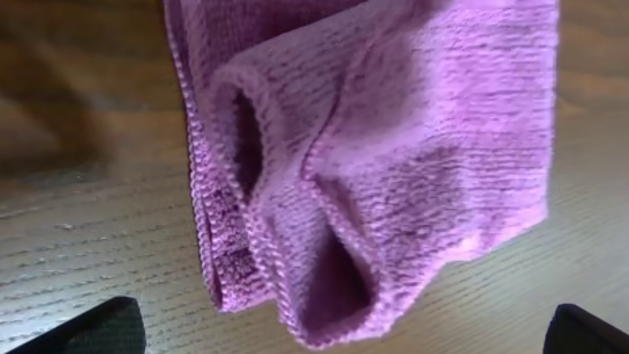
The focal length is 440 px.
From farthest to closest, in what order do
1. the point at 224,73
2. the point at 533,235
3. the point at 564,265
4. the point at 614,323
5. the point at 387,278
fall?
the point at 614,323
the point at 564,265
the point at 533,235
the point at 387,278
the point at 224,73

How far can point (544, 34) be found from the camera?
0.156 m

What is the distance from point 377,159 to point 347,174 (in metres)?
0.012

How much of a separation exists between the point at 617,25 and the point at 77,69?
31.3 cm

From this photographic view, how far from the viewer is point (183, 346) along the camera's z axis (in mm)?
154

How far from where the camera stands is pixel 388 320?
12.6 centimetres

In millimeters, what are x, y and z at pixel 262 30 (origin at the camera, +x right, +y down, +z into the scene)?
(-14, -39, 116)

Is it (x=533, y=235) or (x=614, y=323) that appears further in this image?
(x=614, y=323)

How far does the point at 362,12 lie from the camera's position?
11.8 cm

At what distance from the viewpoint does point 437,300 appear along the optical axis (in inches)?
9.04

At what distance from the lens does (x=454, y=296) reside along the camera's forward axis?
238mm

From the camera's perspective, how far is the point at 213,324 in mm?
159

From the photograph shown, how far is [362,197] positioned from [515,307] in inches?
8.11

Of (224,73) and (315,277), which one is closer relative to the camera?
(224,73)

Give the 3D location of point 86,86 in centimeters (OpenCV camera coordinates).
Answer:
(-6.0, -2.4, 12.0)

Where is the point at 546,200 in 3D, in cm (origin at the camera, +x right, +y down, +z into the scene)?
(14.8, 1.5, 27.2)

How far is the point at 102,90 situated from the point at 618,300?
1.492 ft

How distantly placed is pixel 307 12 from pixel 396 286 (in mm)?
82

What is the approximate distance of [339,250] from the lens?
0.128m

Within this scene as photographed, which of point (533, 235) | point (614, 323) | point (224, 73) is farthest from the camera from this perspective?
point (614, 323)

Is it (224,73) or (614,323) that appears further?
(614,323)

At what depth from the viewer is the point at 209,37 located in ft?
0.354

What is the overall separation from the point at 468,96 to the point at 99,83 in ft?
0.380
